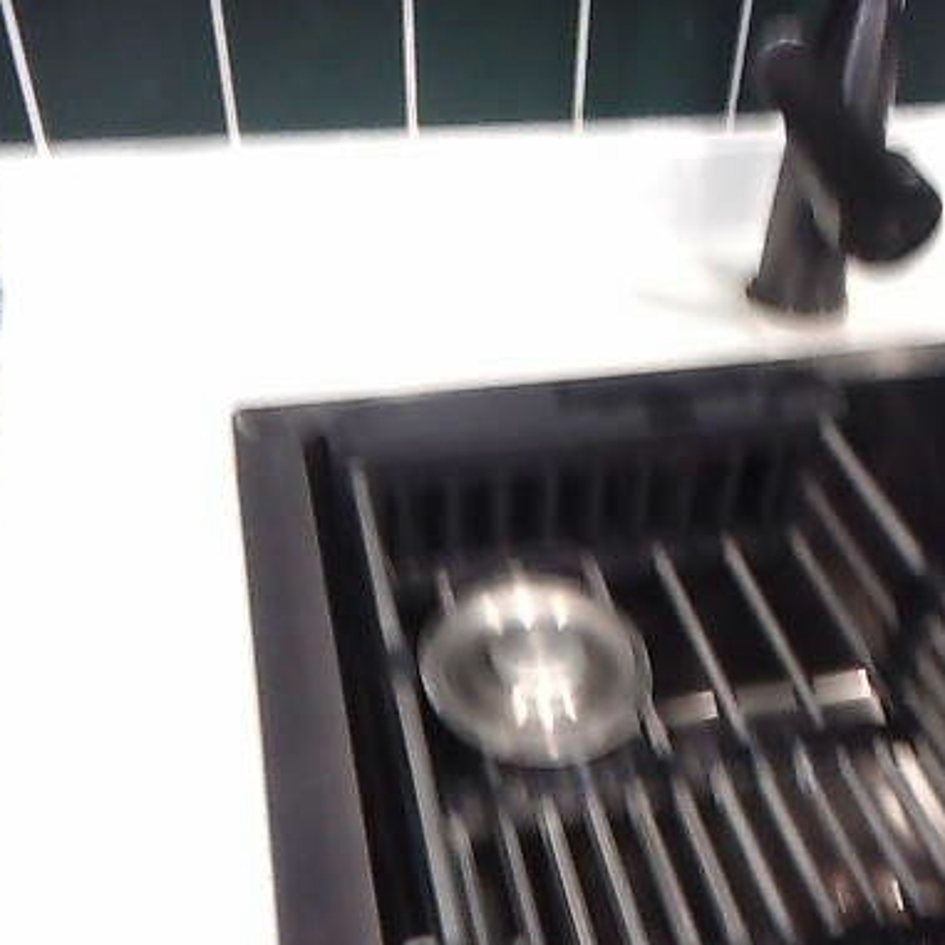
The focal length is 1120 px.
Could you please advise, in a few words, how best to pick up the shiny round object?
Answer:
Grip it gently by its rim.
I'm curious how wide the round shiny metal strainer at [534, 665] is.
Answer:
8.7 cm
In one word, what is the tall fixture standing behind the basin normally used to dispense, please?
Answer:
Water
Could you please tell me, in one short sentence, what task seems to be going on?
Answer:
A round metal item seems to be being placed in or picked up from a rack in the sink.
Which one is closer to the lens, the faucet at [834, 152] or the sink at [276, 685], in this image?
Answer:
the sink
